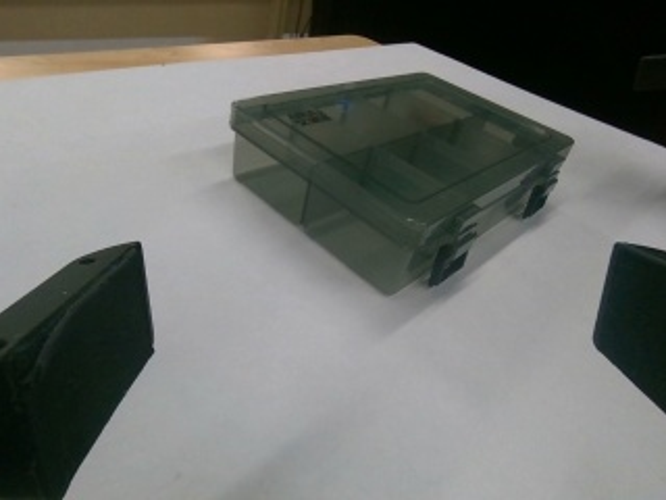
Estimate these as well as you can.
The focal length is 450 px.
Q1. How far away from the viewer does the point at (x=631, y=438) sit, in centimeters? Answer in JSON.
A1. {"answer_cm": 18.4}

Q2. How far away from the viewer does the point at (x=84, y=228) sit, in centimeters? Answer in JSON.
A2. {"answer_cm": 21.3}

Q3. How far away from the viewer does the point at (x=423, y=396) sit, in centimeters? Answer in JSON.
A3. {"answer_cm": 17.9}

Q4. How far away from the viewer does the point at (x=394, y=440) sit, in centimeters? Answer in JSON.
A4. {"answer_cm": 16.2}

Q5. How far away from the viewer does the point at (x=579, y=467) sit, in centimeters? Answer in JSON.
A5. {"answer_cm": 16.9}

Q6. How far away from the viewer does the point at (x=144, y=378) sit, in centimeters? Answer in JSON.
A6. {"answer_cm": 16.0}

